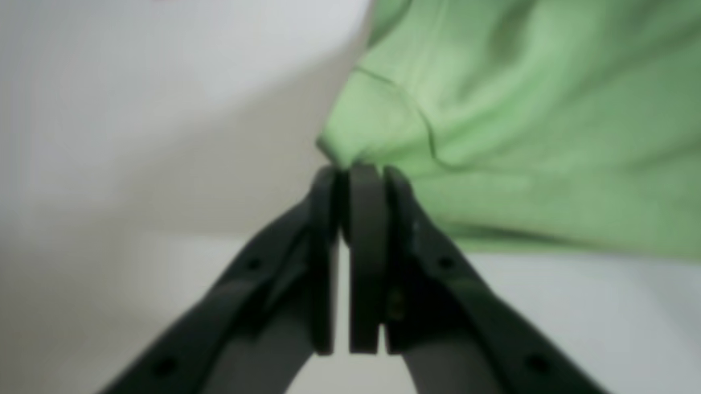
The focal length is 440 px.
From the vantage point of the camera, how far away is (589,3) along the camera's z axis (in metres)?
0.20

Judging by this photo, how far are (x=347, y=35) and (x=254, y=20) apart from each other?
0.07 metres

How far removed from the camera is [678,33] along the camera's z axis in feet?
0.63

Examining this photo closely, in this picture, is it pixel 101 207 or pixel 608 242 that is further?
pixel 101 207

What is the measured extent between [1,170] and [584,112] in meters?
0.39

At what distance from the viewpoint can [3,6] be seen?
0.36 metres

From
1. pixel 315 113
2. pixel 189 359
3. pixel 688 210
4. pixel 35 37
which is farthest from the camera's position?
pixel 35 37

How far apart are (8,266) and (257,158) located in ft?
0.70

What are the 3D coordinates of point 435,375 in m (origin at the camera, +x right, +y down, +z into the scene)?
(0.017, 0.035, 0.084)

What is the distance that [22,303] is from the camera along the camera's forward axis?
30.5 centimetres

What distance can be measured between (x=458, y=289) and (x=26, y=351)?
0.34 m

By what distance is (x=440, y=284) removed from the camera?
0.08m

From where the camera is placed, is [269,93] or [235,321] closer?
[235,321]

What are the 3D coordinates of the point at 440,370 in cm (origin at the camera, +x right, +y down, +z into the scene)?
(1.7, 3.3, 8.1)

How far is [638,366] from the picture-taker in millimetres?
177

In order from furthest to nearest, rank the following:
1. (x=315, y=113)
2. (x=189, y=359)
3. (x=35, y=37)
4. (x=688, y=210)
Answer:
(x=35, y=37)
(x=315, y=113)
(x=688, y=210)
(x=189, y=359)

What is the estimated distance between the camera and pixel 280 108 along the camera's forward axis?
0.26 metres

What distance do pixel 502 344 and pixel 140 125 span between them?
292mm

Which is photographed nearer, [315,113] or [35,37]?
[315,113]

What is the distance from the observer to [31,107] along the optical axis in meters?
0.33

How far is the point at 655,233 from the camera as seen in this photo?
18.2 cm

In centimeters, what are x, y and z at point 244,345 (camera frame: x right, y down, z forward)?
(-1.7, 2.4, 7.1)

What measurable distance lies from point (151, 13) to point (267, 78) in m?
0.11
